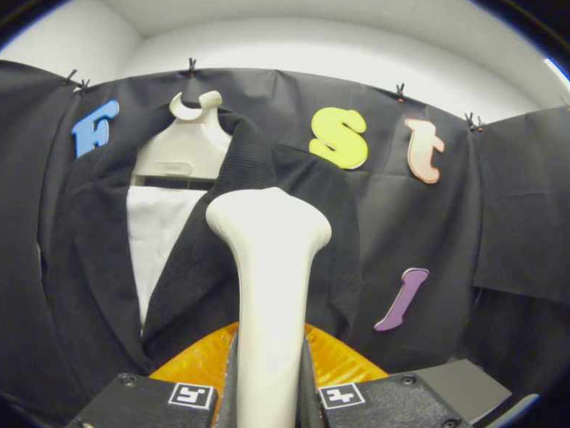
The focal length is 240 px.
**Question:** For this image, determine the depth of the spot at pixel (273, 281). [centimeters]
**Answer:** About 11.7 centimeters from the camera.

**Question:** For this image, determine the depth of the spot at pixel (366, 66). [centimeters]
**Answer:** About 74.5 centimeters from the camera.

**Question:** For this image, determine the depth of the spot at pixel (148, 236). [centimeters]
**Answer:** About 21.1 centimeters from the camera.

**Question:** For this image, determine the depth of the spot at pixel (173, 239). [centimeters]
**Answer:** About 21.1 centimeters from the camera.

**Question:** For this image, determine the depth of the spot at pixel (328, 303). [centimeters]
**Answer:** About 22.0 centimeters from the camera.

**Question:** For this image, determine the depth of the spot at pixel (399, 311). [centimeters]
**Answer:** About 73.4 centimeters from the camera.

**Question:** Find the distance between the spot at pixel (148, 236) and the spot at pixel (366, 66). [centimeters]
**Answer:** approx 100.7 centimeters

**Question:** How far off is the spot at pixel (421, 176) from whoever took this picture in centimeters?
**Answer:** Around 72.3 centimeters.

